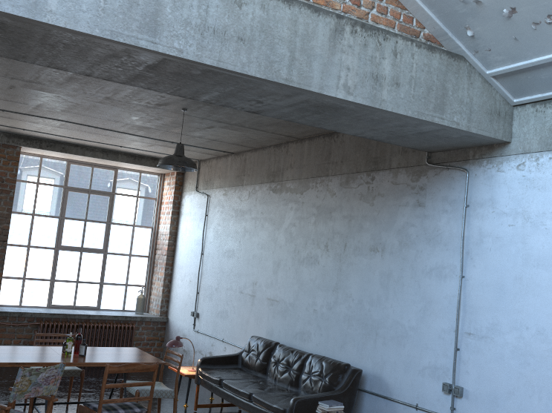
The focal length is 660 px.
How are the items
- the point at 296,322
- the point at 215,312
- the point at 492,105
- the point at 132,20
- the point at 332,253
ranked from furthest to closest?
the point at 215,312
the point at 296,322
the point at 332,253
the point at 492,105
the point at 132,20

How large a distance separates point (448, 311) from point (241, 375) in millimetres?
3282

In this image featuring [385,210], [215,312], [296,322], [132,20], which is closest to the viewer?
[132,20]

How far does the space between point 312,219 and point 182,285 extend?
455cm

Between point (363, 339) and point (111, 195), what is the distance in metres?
7.42

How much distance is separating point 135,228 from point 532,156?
30.9 ft

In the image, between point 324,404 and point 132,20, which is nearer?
point 132,20

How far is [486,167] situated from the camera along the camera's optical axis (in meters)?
6.28

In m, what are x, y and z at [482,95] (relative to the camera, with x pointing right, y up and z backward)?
(1.87, 1.01, -5.87)

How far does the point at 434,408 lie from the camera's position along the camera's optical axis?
650cm

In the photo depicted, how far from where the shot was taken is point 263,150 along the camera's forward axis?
10.4 meters

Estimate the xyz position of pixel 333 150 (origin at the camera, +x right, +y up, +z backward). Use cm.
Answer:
(77, 74, -865)

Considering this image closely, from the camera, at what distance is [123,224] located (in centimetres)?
1350

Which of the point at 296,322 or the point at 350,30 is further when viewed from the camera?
the point at 296,322

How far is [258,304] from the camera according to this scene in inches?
391

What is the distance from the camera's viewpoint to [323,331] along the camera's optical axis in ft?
27.4

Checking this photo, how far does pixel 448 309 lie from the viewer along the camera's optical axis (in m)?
6.50

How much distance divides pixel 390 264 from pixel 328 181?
175 centimetres

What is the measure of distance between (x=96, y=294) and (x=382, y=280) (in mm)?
7524

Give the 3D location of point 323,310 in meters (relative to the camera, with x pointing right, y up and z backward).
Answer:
(0.61, -1.32, -8.41)

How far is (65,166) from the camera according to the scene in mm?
13622

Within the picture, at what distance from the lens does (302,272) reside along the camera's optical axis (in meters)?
8.97

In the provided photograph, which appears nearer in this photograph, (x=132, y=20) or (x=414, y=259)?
(x=132, y=20)
